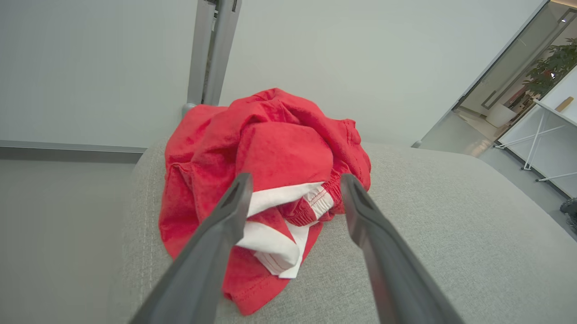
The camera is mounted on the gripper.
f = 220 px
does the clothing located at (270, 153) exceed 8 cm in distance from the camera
yep

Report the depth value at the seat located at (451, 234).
33.4 cm or so.

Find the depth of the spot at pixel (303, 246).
20.5 cm or so.

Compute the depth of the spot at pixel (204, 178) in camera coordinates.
Roughly 17.8 cm.

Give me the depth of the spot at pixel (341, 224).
Its depth is about 26.9 cm.

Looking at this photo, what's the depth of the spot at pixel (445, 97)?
Its depth is about 88.0 cm.

